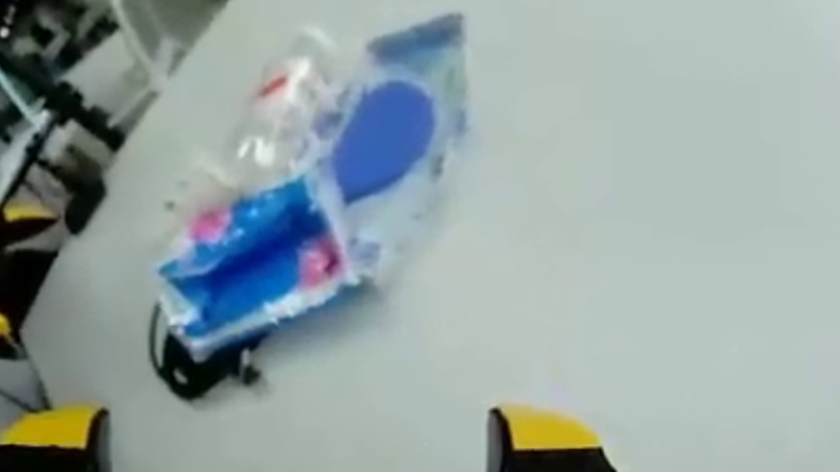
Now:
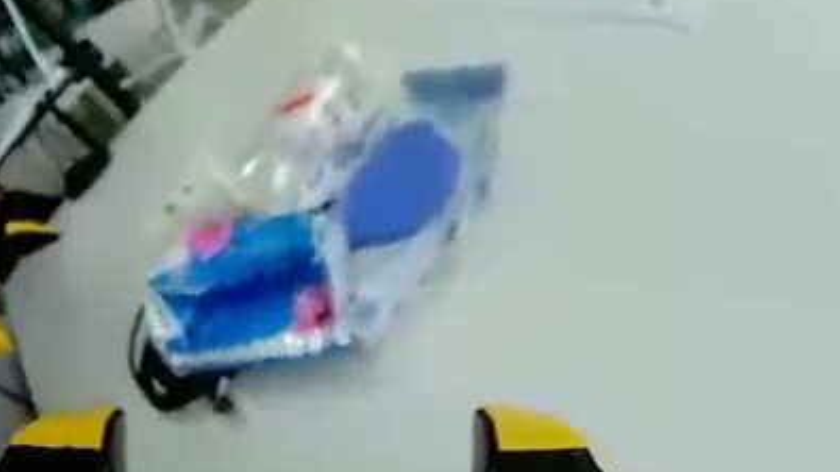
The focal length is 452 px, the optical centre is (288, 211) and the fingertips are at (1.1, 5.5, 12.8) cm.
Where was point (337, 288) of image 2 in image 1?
[339, 235]
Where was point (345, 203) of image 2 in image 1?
[334, 162]
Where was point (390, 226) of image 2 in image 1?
[379, 175]
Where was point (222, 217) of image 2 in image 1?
[219, 205]
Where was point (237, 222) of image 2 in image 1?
[234, 204]
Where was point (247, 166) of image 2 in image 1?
[237, 152]
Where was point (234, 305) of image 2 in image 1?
[244, 274]
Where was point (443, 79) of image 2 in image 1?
[406, 38]
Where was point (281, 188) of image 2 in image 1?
[271, 164]
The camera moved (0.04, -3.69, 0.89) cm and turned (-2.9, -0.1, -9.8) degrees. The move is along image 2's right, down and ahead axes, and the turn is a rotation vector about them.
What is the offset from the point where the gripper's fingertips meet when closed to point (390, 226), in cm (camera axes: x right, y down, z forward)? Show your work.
Same point in image 1: (379, 175)
Lens distortion: small
With the camera's turn undone = (379, 175) rotated by (2.9, 0.1, 9.8) degrees = (387, 168)
Shift in y = 168 − 226 = -58 px
Pixels from centre = 168 − 211 = -43 px
Depth = (focal length × move down − pixels from centre × move ahead) / shift = (452 × (-3.69) − (-43) × 0.89) / (-58) = (-1667.88 − (-38.27)) / (-58) = -1629.61 / (-58) = 28.1 cm
Right of the camera ≈ 6.5 cm
Down from the camera ≈ 1.0 cm
From the fingertips = (right, down, depth) − fingertips = (6.5, 1.0, 28.1) − (1.1, 5.5, 12.8) = (5.4, -4.5, 15.3) cm
Would the fingertips close on that exact spot? no
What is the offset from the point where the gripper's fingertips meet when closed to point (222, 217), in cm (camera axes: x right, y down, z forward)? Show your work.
Same point in image 1: (219, 205)
Lens distortion: small
With the camera's turn undone = (219, 205) rotated by (2.9, 0.1, 9.8) degrees = (224, 171)
Shift in y = 171 − 217 = -46 px
Pixels from centre = 171 − 211 = -40 px
Depth = (focal length × move down − pixels from centre × move ahead) / shift = (452 × (-3.69) − (-40) × 0.89) / (-46) = (-1667.88 − (-35.6)) / (-46) = -1632.28 / (-46) = 35.5 cm
Right of the camera = (x − centre x) × depth / focal length = (222 − 288) × 35.5 / 452 = -5.2 cm
Down from the camera = (y − centre y) × depth / focal length = (217 − 211) × 35.5 / 452 = 0.5 cm
From the fingertips = (right, down, depth) − fingertips = (-5.2, 0.5, 35.5) − (1.1, 5.5, 12.8) = (-6.3, -5.0, 22.7) cm
Would the fingertips close on that exact spot? no
